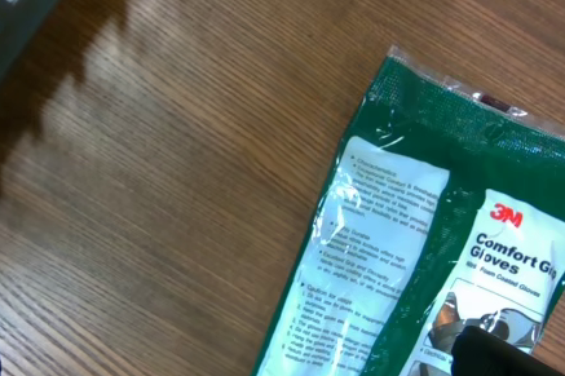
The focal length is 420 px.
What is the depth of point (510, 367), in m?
0.075
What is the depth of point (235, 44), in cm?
21.6
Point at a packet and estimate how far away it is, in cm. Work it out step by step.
Pixel: (464, 195)
Edge pixels: (305, 238), (535, 344)
Span in the image = sqrt((535 - 305)^2 + (344 - 238)^2) = 253 px
Real span ≈ 12.7 cm
Distance = focal length * real span / span in the image = 420 * 12.7 / 253 = 21.1 cm
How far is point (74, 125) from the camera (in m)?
0.218
